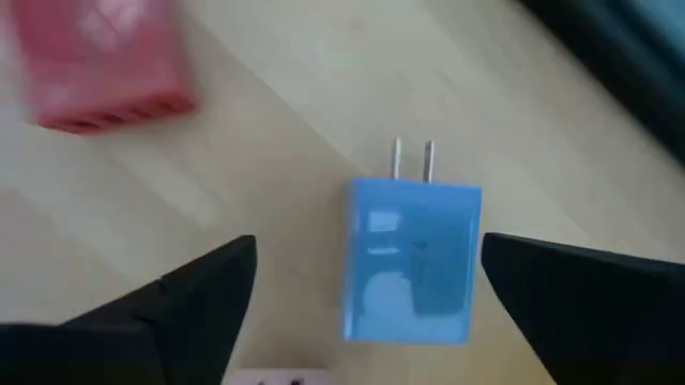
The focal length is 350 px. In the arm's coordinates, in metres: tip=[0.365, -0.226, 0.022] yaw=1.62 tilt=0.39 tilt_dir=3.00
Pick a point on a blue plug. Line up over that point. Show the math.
Blue plug: at (413, 262)
Going straight down, the gripper lands at: (371, 248)
Gap right in the picture ≈ 0.015 m
Gap up in the picture ≈ -0.005 m
Picture right, in the arm's axes = (cos(yaw), sin(yaw)) = (cos(1.62), sin(1.62)) = (-0.049, 0.999)
Picture up, in the arm's axes = (-sin(yaw), cos(yaw)) = (-0.999, -0.049)
Move = gap right · picture right + gap up · picture up = 0.015 · (-0.049, 0.999) + (-0.005) · (-0.999, -0.049) = (0.004, 0.015) m
Target = tip + move = (0.365, -0.226) + (0.004, 0.015) = (0.369, -0.211) m
Length of the move = √(0.004² + 0.015²) = 0.016 m
Lined up already (within 0.02 m)? 0.016 < 0.02, so yes
